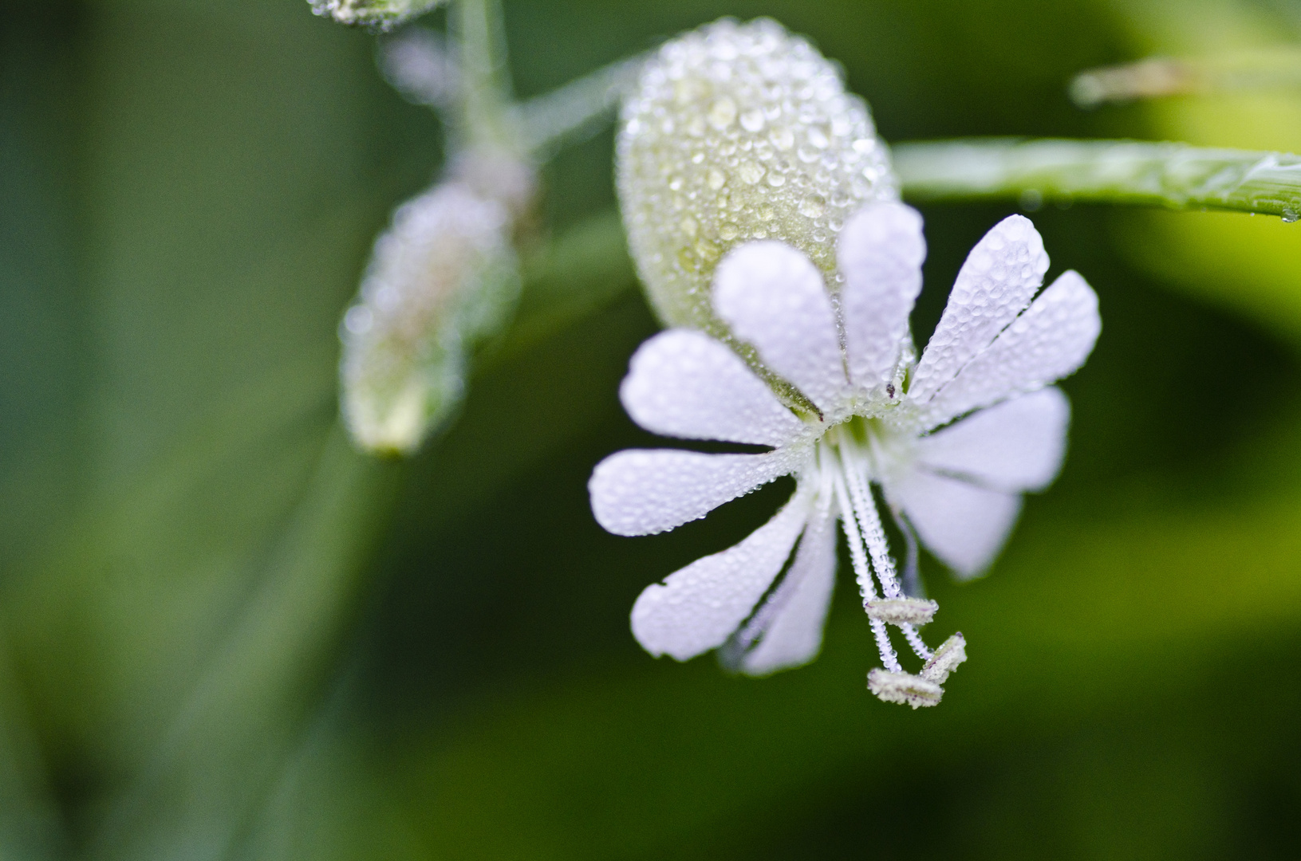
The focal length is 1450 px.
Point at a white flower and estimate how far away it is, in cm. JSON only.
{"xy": [845, 436], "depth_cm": 5.1}
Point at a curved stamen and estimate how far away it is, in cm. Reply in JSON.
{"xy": [864, 575], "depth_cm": 5.0}
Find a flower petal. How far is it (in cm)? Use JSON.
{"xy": [673, 485], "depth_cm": 4.7}
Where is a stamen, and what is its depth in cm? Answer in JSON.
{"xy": [876, 539], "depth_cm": 5.0}
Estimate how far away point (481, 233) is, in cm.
6.0
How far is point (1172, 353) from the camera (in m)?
0.075
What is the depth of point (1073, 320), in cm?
4.7
